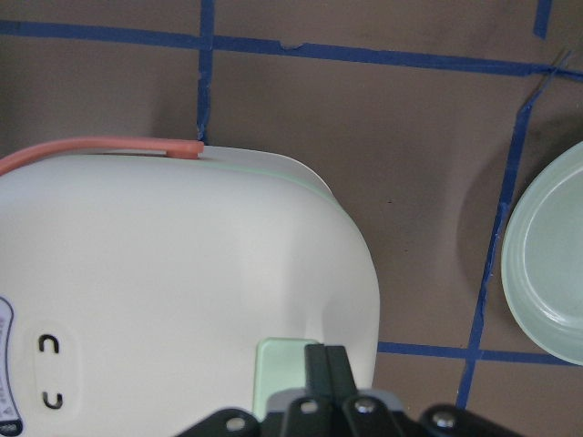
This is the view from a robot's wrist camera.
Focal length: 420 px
Query: What's the straight distance from the spot at (180, 43) over to the spot at (552, 254)? In millimeters, please. Number only.
Result: 329
Query: What's the straight distance from the spot at (353, 52) over to the spot at (335, 377)? In millimeters, please. Number only.
Result: 250
Query: What's the straight distance from the spot at (566, 27) over to the spot at (240, 177)? In millimeters, please. Number only.
Result: 286
Query: Looking at this photo, what's the depth of the spot at (566, 27)? In millimeters, please. Number only.
Result: 306
